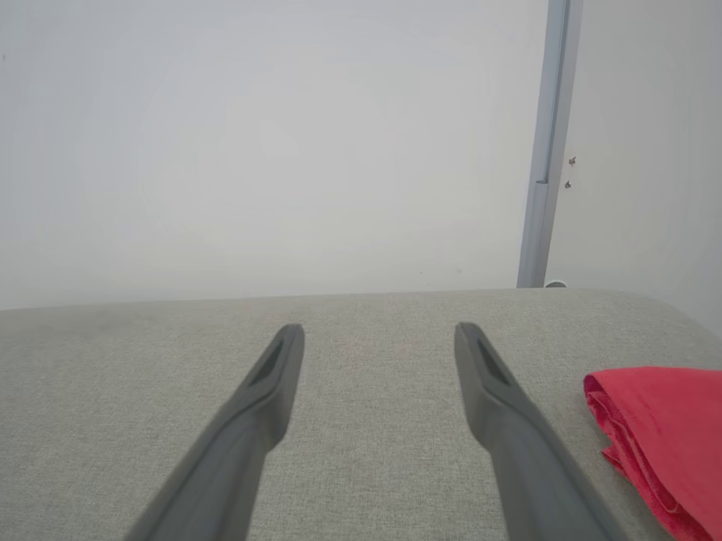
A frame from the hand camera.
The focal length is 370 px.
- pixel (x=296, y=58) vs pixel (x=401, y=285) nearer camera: pixel (x=296, y=58)
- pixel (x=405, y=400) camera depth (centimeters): 30
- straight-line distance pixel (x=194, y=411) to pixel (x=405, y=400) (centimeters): 18
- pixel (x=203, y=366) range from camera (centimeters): 37
